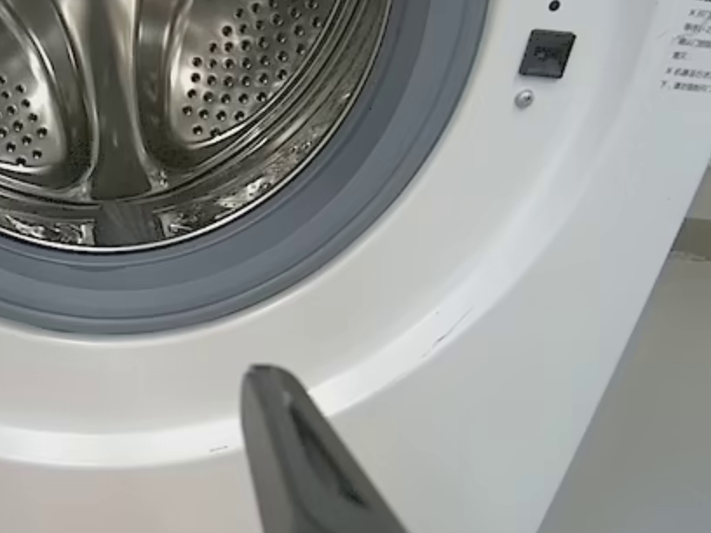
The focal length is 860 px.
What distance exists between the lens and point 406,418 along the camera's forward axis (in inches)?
19.40

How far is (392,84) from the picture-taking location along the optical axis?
0.418m

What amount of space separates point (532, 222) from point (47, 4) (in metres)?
0.393

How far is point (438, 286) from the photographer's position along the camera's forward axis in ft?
1.543

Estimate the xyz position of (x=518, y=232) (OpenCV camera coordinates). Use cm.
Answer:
(7.7, -1.6, 46.2)

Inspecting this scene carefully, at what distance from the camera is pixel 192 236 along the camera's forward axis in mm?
452

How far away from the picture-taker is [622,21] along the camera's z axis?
0.421 m

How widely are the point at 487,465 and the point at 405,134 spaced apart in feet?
0.699

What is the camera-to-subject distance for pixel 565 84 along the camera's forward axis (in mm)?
435

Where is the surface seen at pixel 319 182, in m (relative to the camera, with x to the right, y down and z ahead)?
(-0.018, -0.042, 0.445)

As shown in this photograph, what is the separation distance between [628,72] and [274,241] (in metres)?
0.174

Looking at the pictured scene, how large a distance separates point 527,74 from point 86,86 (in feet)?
1.206

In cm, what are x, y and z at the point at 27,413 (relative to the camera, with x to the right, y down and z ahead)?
(-17.1, 8.1, 43.2)

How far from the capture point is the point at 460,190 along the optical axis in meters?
0.448

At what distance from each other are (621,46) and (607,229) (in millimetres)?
90

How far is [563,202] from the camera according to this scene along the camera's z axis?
0.454m

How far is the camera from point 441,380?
48.5 cm
